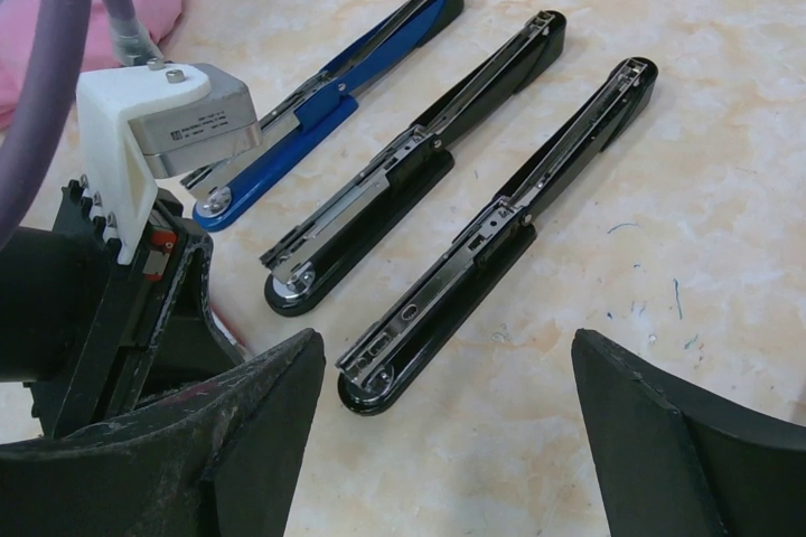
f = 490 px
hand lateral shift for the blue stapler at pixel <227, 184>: Left 0.17 m
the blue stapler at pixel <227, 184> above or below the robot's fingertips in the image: Above
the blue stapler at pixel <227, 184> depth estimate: 0.35 m
